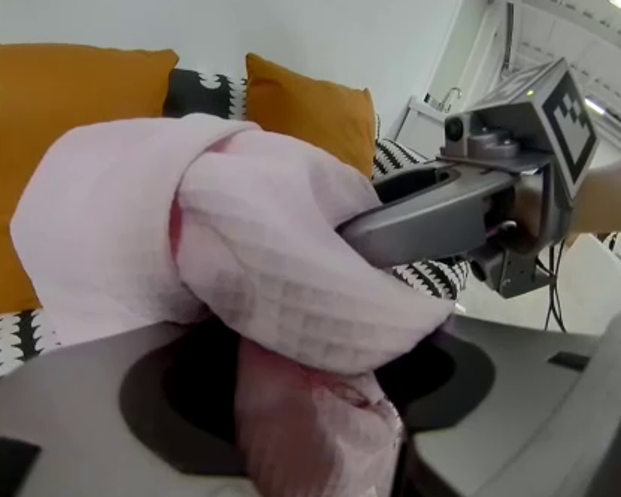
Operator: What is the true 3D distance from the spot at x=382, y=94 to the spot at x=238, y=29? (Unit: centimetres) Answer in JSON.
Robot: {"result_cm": 72.0}
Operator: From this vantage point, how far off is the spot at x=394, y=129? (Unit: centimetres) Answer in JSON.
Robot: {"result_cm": 109.4}
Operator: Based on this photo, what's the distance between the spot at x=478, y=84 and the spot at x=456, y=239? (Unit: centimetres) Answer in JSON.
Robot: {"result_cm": 324.0}
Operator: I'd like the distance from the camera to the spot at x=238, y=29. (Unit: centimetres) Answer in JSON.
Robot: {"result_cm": 33.7}
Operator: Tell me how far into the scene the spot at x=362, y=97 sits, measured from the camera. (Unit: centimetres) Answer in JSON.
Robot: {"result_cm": 56.6}
